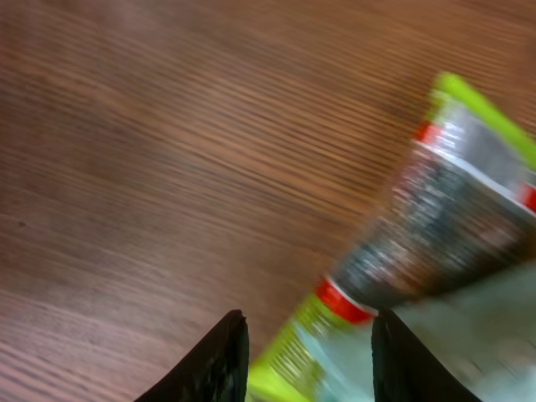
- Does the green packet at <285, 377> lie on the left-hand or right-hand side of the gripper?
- Left.
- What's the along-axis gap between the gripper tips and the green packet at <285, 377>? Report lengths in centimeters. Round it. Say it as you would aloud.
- Five centimetres.
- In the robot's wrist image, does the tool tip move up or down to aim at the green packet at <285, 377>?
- Down.
